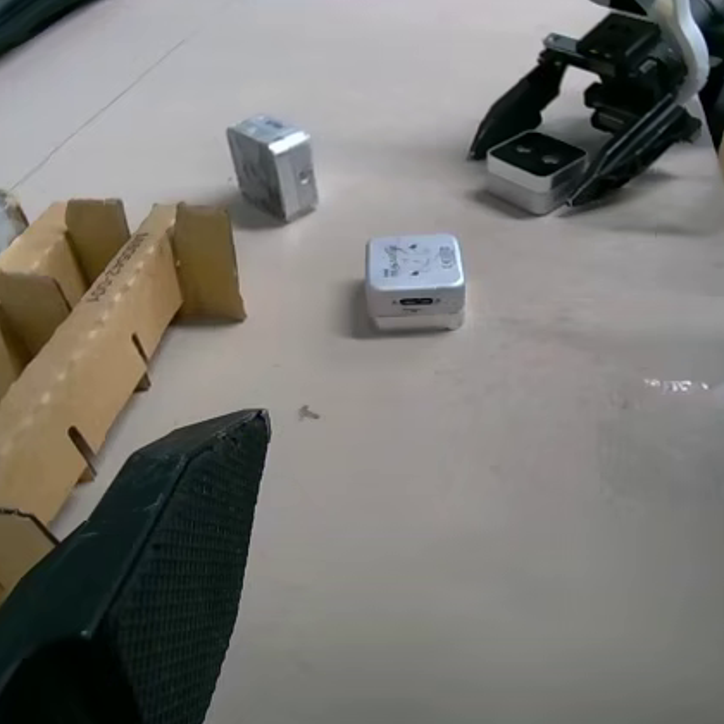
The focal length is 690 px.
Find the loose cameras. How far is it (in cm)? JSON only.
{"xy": [414, 280], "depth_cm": 26.6}
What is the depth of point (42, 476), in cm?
19.9
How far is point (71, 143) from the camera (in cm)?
39.2
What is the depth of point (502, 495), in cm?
21.6
